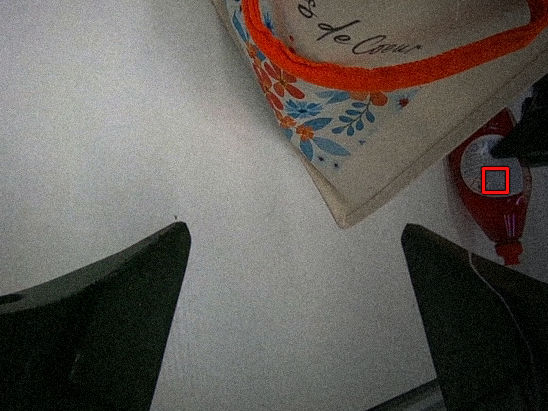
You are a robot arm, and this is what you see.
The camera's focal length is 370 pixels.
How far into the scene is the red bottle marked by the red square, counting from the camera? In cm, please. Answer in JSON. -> {"answer_cm": 47.2}
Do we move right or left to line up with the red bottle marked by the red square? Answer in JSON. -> {"answer": "right"}
